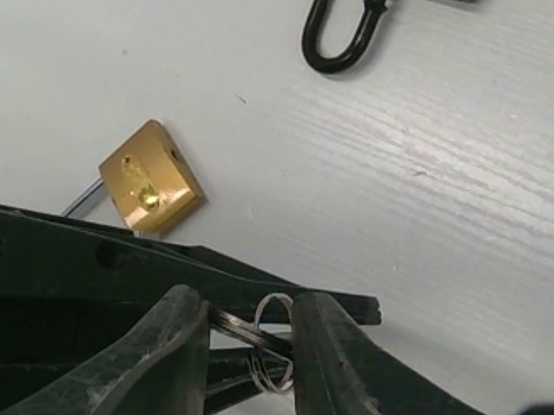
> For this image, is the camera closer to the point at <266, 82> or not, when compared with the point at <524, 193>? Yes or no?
No
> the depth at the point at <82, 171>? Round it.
0.41 metres
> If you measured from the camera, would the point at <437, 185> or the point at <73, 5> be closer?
The point at <437, 185>
